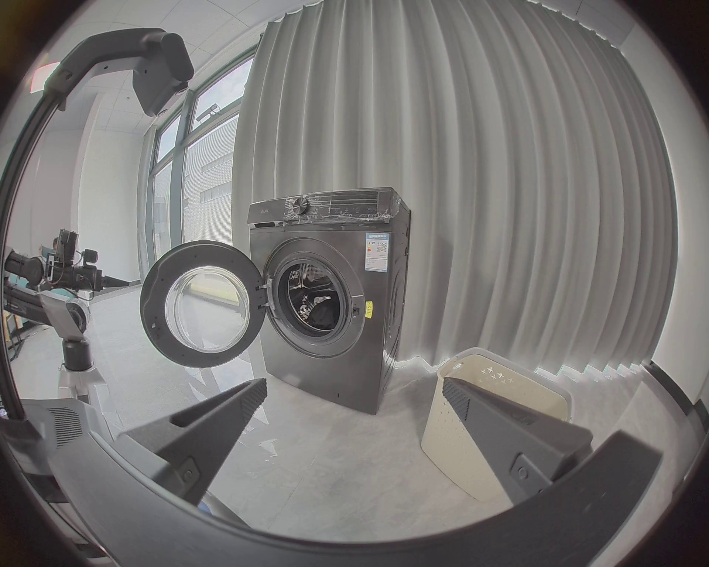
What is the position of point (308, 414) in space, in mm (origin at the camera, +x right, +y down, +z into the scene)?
(-189, 543, 685)

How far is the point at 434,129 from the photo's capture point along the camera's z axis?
0.75m

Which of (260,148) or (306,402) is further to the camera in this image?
(260,148)

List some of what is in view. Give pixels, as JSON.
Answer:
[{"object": "round screw", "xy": [188, 475]}]

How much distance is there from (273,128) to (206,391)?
1.58 m

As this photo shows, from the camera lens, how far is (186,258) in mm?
478

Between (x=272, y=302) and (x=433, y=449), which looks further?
(x=272, y=302)

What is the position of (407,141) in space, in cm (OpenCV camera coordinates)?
(26.0, -69.8, 79.8)

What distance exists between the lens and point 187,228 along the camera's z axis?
1913 millimetres

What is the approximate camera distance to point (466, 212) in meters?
0.79

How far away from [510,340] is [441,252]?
60.4cm

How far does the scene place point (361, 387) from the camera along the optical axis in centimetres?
66.5

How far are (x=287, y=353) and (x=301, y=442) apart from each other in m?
0.36

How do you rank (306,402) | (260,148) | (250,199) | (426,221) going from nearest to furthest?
(306,402), (426,221), (260,148), (250,199)

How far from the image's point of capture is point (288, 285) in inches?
29.63

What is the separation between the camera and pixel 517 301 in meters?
0.78

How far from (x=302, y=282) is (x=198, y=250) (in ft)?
1.38

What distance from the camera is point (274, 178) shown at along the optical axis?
3.389ft
